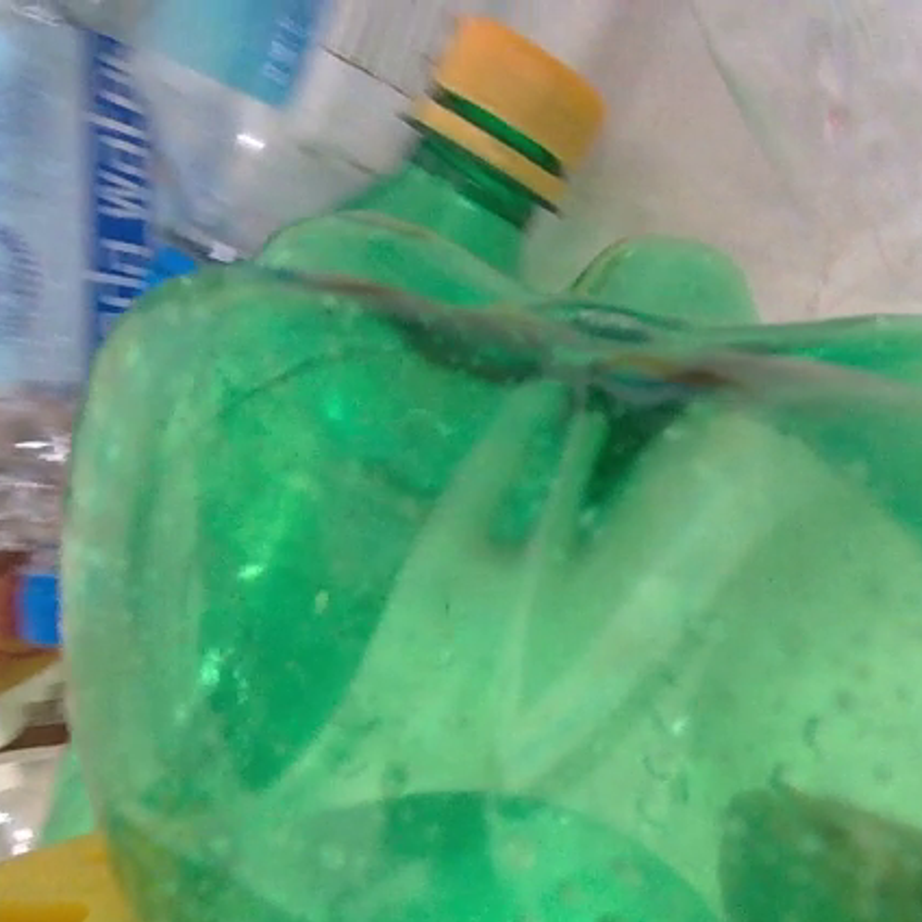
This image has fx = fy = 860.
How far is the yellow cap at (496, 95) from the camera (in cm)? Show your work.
Real span ≈ 2.9 cm
Edges: (440, 61), (586, 150)
Span in pixels = √((586 - 440)² + (150 - 61)²) = 171 px
Distance = focal length × real span / span in pixels = 860 × 2.9 / 171 = 14.6 cm
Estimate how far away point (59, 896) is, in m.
0.069
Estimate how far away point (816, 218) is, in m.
0.151
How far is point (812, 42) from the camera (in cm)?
14.9
